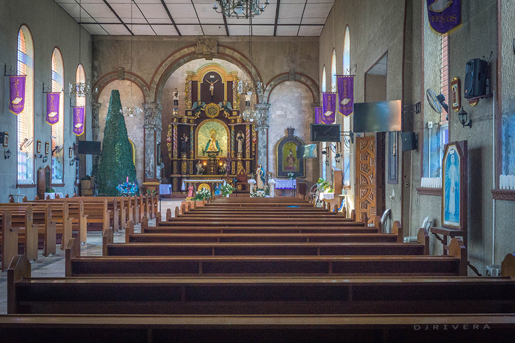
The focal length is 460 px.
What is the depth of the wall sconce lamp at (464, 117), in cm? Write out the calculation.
Edges: (459, 111), (470, 127)
Actual span ~ 25.8 cm
Apparent span = sqrt((470 - 459)**2 + (127 - 111)**2) = 19 px
Distance from the camera = focal length * actual span / apparent span = 460 * 25.8 / 19 = 624.6 cm
